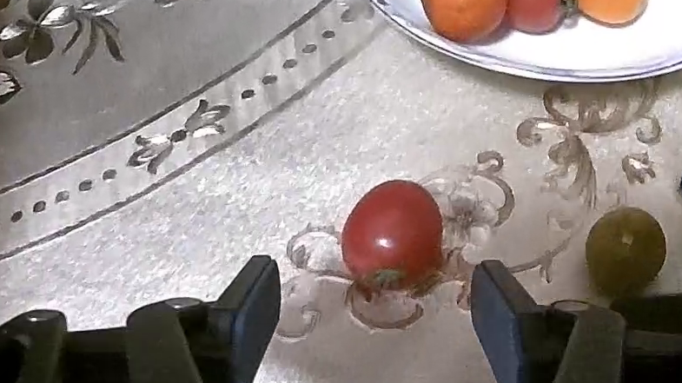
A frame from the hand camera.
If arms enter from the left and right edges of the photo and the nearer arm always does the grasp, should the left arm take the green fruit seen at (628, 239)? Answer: no
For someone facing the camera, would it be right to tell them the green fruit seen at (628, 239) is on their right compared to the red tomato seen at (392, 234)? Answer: no
